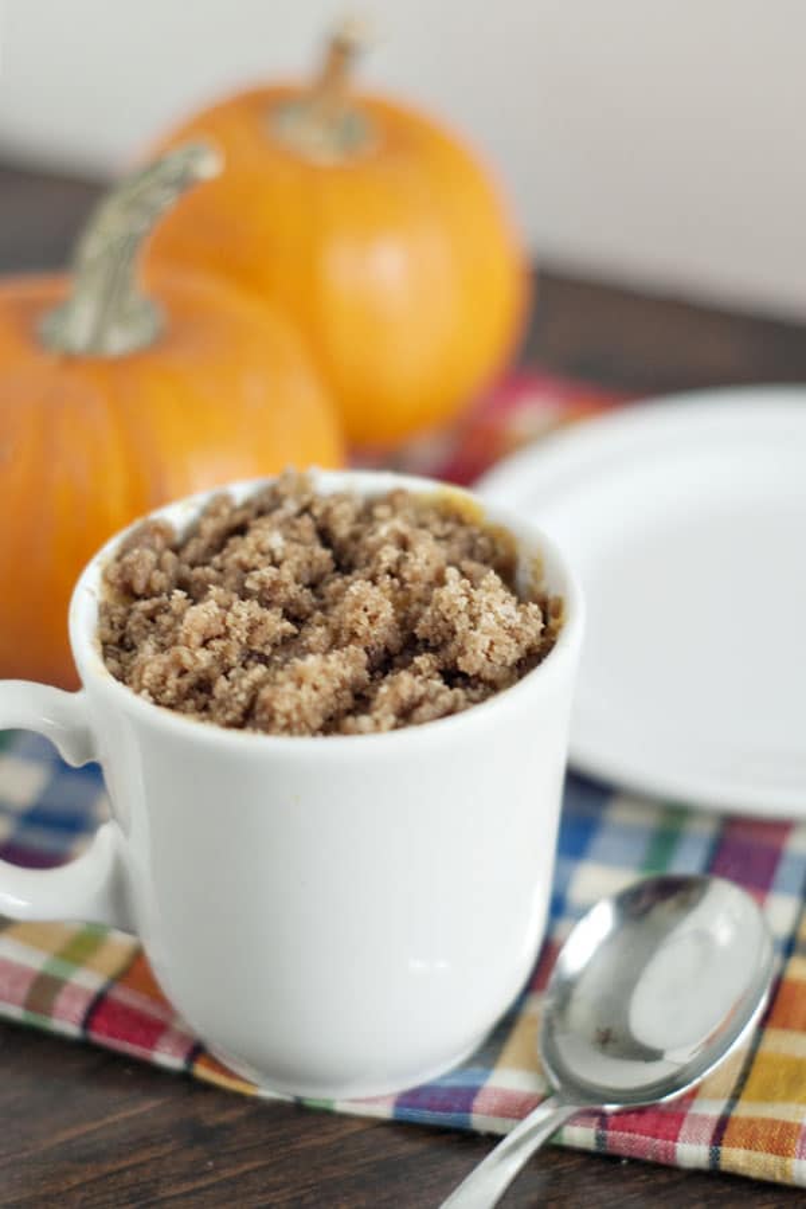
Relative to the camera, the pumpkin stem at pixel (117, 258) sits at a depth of 449 mm.
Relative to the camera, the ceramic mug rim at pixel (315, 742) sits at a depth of 335 mm.
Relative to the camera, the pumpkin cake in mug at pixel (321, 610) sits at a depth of 369 mm.
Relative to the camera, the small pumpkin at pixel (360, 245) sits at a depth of 522 mm.
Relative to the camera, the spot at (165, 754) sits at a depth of 343 mm.
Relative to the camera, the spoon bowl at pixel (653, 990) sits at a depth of 386 mm.
